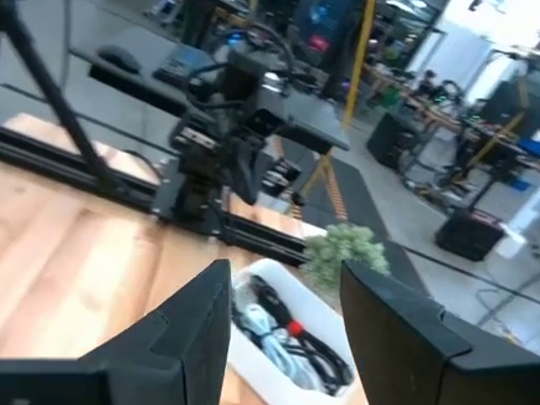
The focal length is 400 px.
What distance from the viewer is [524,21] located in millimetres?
4753

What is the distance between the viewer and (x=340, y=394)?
0.448m

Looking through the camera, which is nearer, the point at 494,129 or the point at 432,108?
the point at 494,129

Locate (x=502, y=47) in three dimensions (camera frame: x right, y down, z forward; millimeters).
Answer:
(2745, -1830, 4866)

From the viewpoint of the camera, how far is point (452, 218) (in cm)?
348.4

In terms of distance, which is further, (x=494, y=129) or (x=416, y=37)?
(x=416, y=37)

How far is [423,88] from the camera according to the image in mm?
5140

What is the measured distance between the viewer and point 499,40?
4872mm

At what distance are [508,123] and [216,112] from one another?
14.520 feet

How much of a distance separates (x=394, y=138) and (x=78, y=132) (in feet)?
14.598

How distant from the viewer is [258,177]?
498 mm

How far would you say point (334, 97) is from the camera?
1446mm

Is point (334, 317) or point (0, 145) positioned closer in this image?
point (334, 317)

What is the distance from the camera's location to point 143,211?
67.5 centimetres

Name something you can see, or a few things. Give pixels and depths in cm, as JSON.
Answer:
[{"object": "small green plant", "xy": [346, 245], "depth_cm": 64.0}, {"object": "bin", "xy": [268, 350], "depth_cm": 48.2}]

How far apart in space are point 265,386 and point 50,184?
44.7 cm

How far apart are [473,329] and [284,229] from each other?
77.2cm

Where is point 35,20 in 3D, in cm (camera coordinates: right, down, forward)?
(-208.0, -161.1, 345.1)
